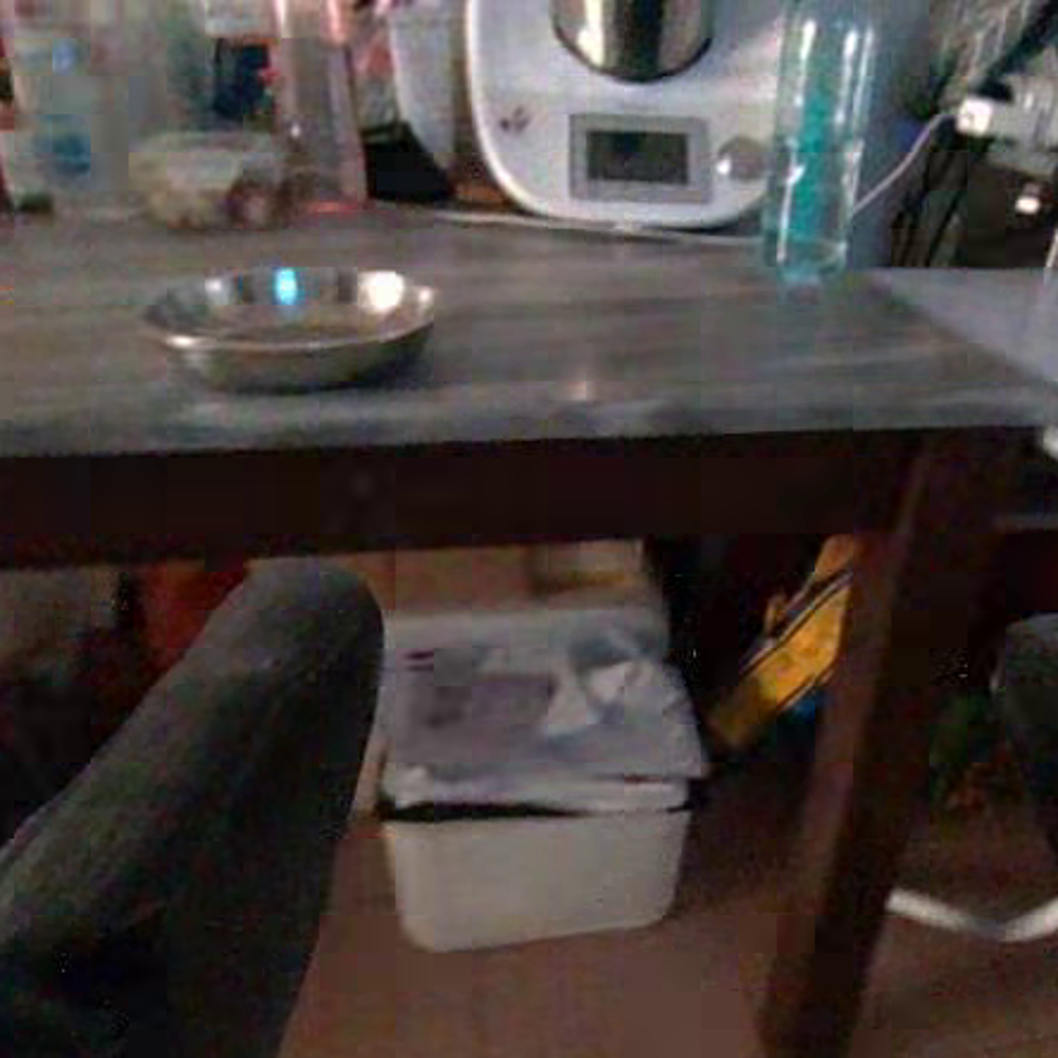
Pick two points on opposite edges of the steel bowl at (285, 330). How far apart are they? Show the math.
Actual size ≈ 13.4 cm
Edge pixels: (148, 330), (430, 330)
Size in pixels = 430 - 148 = 282 px
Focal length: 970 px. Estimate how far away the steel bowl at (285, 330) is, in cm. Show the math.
Distance from the camera = focal length · actual size / size in pixels = 970 · 13.4 / 282 = 46.1 cm
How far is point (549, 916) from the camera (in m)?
1.005
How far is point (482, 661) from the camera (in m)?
1.003
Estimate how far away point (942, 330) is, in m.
0.631
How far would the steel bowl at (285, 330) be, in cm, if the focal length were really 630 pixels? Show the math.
Distance from the camera = focal length · actual size / size in pixels = 630 · 13.4 / 282 = 29.9 cm
